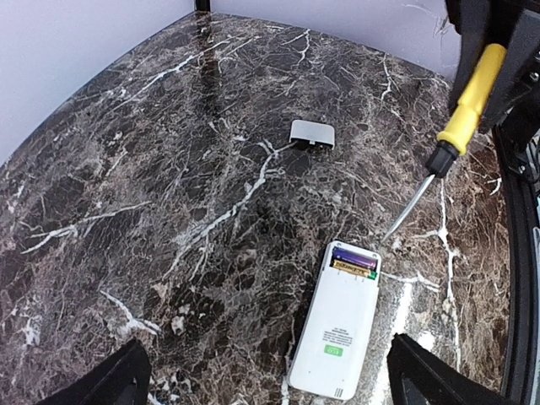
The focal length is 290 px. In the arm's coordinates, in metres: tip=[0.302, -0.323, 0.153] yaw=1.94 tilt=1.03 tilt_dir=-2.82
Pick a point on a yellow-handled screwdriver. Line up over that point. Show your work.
Yellow-handled screwdriver: at (456, 135)
Spot straight below the gripper: (256, 370)
Error right in the image ≈ 0.101 m
Error up in the image ≈ 0.094 m
Image right, in the arm's axes = (cos(yaw), sin(yaw)) = (cos(1.94), sin(1.94)) = (-0.361, 0.933)
Image up, in the arm's axes = (-sin(yaw), cos(yaw)) = (-0.933, -0.361)
Move = error right * image right + error up * image up = 0.101 * (-0.361, 0.933) + 0.094 * (-0.933, -0.361) = (-0.124, 0.060) m
New position = tip + move = (0.302, -0.323) + (-0.124, 0.060) = (0.178, -0.263) m
Distance to move = sqrt((-0.124)^2 + 0.060^2) = 0.138 m
Lined up before the move (within 0.02 m)? 0.138 >= 0.02, so no
